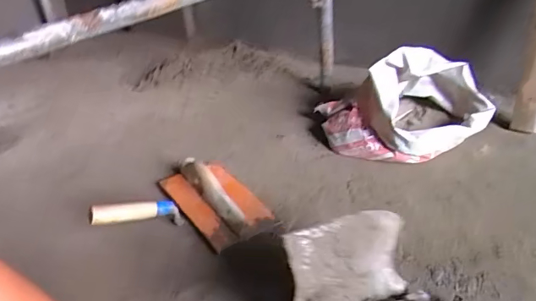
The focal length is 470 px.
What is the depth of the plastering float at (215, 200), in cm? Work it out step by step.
Edge pixels: (183, 161), (249, 238)
Physical span ~ 23.8 cm
Apparent span = sqrt((249 - 183)**2 + (238 - 161)**2) = 101 px
Distance from the camera = focal length * physical span / apparent span = 470 * 23.8 / 101 = 110.8 cm
